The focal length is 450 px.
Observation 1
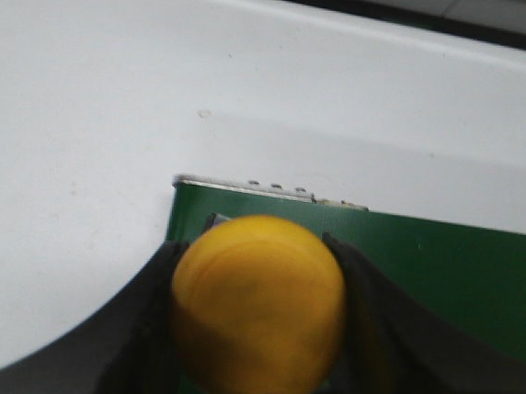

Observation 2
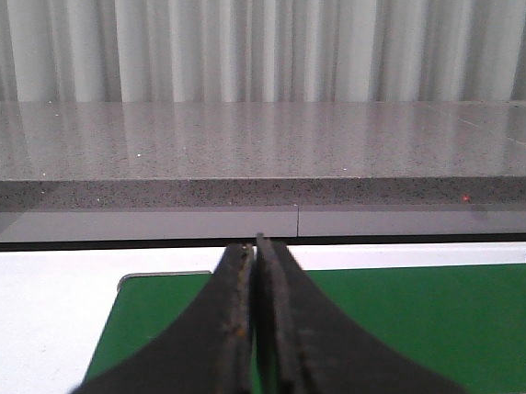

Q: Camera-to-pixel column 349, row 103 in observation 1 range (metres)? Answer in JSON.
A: {"value_m": 0.355}
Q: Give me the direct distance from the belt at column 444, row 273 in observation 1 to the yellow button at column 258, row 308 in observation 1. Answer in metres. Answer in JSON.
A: {"value_m": 0.192}
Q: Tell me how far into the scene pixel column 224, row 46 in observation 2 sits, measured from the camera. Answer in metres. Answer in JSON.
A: {"value_m": 1.081}
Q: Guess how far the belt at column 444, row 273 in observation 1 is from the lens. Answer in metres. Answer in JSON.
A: {"value_m": 0.258}
